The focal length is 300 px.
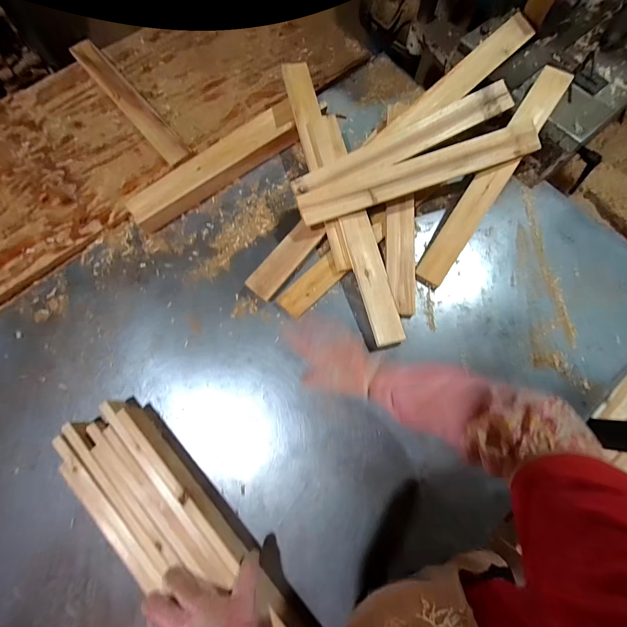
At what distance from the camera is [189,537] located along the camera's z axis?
45.4 cm

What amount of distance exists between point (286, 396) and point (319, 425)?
0.081m

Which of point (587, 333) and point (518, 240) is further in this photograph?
point (518, 240)

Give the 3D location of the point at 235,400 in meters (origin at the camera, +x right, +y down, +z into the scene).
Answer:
(-0.150, 0.167, 0.571)

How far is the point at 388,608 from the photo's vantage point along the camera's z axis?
9.15 inches

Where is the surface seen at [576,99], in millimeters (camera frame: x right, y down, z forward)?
(554, -449, 622)

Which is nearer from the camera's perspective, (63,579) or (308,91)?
(63,579)

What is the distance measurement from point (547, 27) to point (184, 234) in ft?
3.008

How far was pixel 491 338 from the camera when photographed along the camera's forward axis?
59.0 cm

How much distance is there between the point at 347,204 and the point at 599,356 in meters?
0.565

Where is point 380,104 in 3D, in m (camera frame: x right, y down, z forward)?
(0.166, -0.522, 0.738)

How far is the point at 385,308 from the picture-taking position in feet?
1.898

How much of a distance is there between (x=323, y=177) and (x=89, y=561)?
79.3 centimetres

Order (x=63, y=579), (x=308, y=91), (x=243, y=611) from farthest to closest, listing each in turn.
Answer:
(x=308, y=91) → (x=63, y=579) → (x=243, y=611)

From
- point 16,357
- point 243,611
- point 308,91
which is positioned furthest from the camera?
point 308,91

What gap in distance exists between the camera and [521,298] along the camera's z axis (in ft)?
2.011

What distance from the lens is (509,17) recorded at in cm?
63.6

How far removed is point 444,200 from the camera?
26.48 inches

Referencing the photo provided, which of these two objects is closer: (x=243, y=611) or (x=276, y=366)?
(x=243, y=611)

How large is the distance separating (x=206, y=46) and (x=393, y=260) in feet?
2.428

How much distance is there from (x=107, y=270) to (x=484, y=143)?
2.638 feet

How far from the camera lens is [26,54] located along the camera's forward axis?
1117 mm

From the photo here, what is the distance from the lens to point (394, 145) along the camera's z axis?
23.63 inches
